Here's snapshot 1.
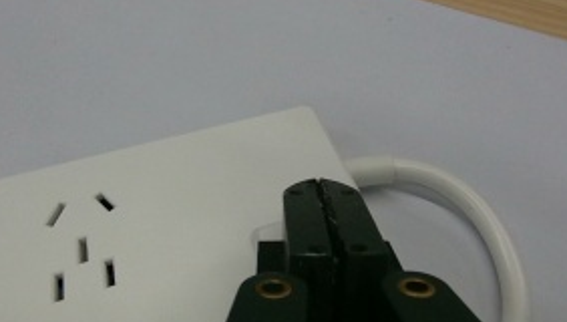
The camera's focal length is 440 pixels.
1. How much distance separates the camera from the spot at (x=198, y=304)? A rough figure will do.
4 inches
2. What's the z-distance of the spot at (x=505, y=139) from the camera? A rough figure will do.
7 inches
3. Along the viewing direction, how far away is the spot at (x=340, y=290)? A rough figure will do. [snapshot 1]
3 inches
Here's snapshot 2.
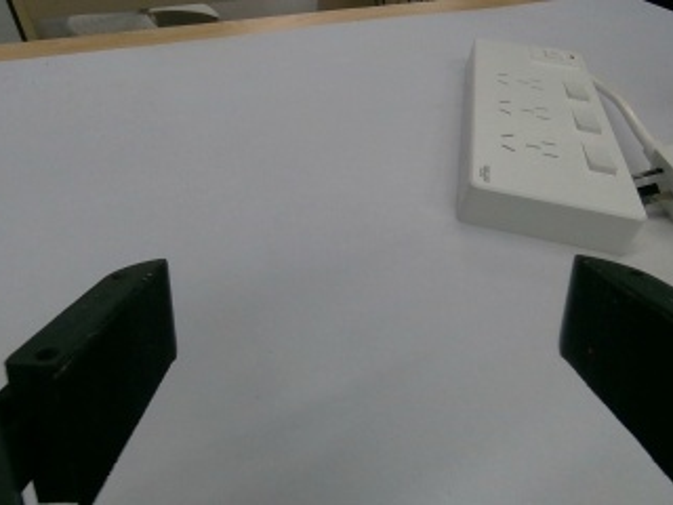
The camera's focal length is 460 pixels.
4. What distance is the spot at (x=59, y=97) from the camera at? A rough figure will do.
12 inches
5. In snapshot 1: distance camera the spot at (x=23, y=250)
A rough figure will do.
4 inches
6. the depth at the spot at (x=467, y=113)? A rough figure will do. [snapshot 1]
7 inches
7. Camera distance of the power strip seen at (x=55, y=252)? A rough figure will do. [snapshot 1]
4 inches
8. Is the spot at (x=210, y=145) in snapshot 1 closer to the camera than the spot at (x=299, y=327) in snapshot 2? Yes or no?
yes
